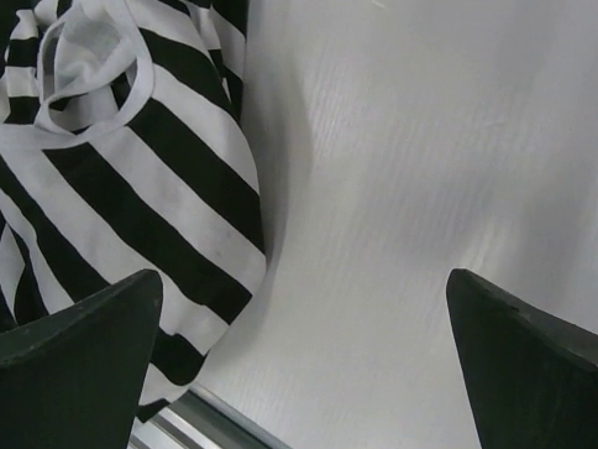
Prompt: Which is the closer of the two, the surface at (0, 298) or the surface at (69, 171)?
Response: The surface at (69, 171)

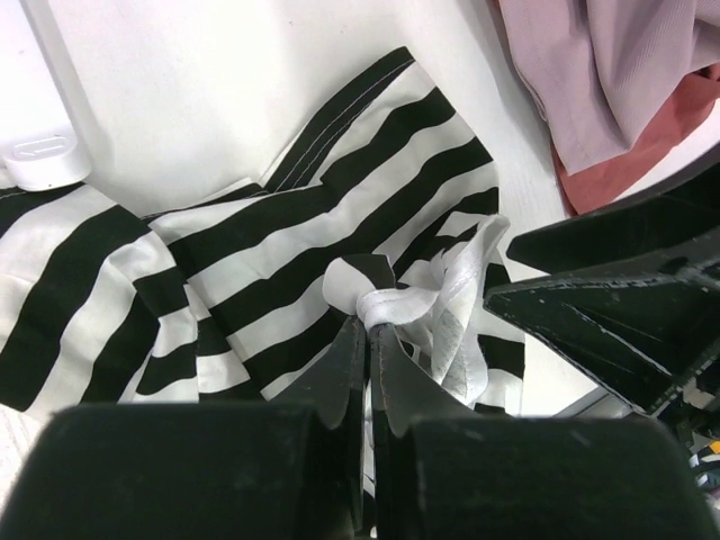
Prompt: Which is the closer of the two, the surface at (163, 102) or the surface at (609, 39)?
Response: The surface at (163, 102)

